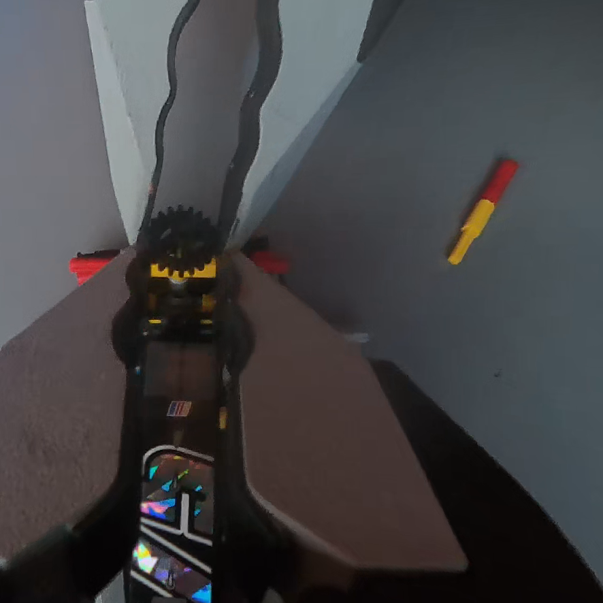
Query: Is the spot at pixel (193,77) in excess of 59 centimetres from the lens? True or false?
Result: False.
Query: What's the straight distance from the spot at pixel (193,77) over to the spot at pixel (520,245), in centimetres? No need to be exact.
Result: Approx. 16 centimetres.
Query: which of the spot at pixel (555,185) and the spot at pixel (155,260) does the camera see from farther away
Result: The spot at pixel (555,185).
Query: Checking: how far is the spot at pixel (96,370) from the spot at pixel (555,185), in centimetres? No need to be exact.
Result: Approx. 24 centimetres.
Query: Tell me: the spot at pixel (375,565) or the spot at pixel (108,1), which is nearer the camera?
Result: The spot at pixel (375,565).
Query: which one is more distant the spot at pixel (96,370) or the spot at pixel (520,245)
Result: The spot at pixel (520,245).
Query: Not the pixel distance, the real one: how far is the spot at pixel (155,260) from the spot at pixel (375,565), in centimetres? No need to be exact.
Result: Approx. 10 centimetres.
